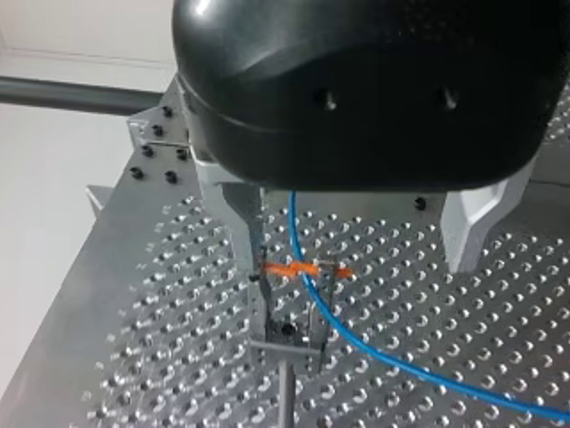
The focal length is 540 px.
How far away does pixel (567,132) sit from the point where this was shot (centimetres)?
51.8
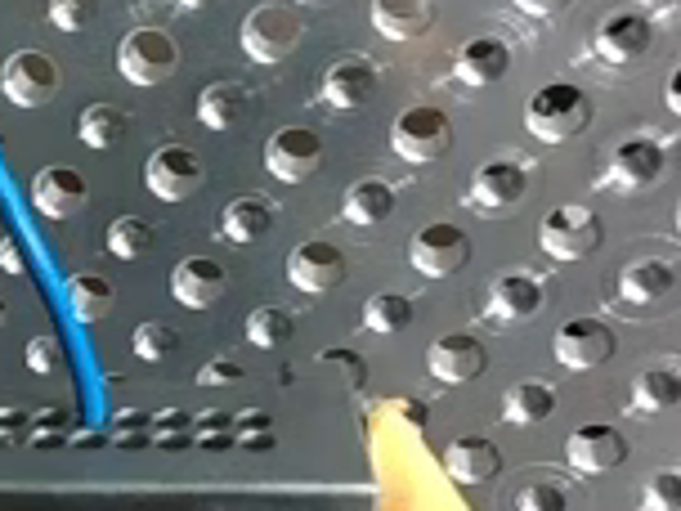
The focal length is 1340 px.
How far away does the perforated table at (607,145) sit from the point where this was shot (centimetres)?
21.7
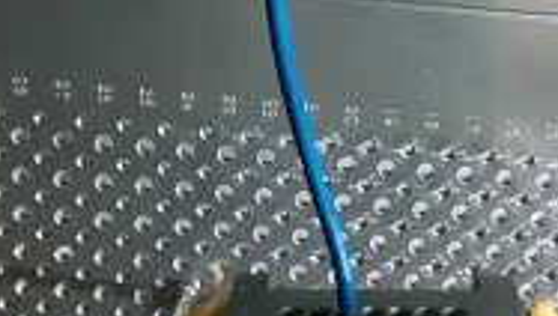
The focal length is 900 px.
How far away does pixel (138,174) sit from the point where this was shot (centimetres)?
45.6
